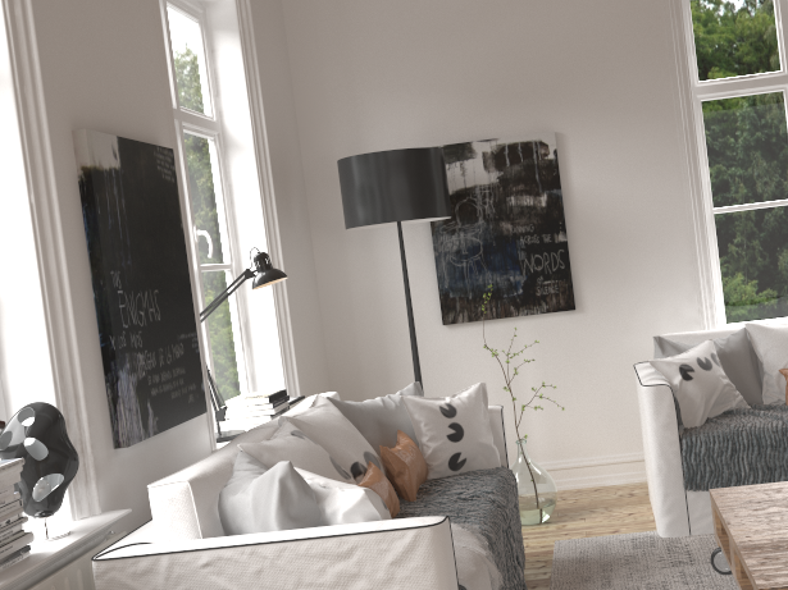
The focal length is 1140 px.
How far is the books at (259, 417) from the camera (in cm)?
474.2
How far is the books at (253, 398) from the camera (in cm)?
473.0
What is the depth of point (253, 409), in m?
4.729
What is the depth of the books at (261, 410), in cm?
473.2
